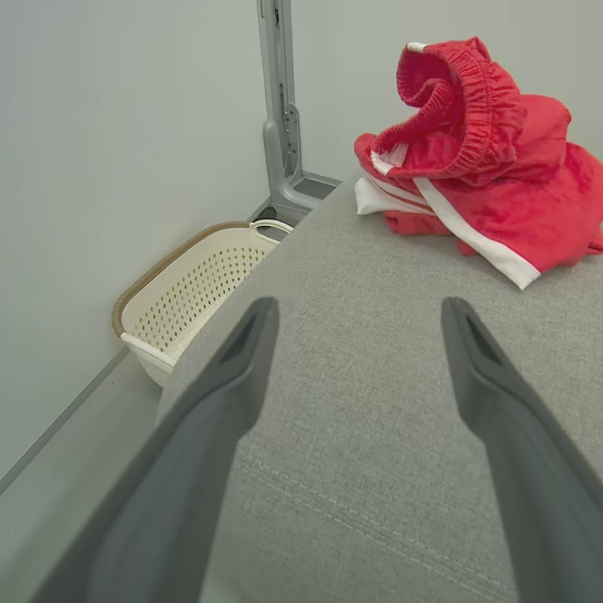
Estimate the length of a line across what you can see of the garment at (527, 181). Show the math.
True size ≈ 16.9 cm
Edges: (407, 120), (602, 219)
Apparent size = √((602 - 407)² + (219 - 120)²) = 219 px
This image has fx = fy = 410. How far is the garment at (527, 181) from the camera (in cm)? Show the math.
Depth = focal length × true size / apparent size = 410 × 16.9 / 219 = 31.6 cm
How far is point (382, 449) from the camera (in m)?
0.239
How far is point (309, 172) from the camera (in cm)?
105.6
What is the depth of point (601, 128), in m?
0.714
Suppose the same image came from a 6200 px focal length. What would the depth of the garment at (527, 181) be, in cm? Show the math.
Depth = focal length × true size / apparent size = 6200 × 16.9 / 219 = 478.4 cm
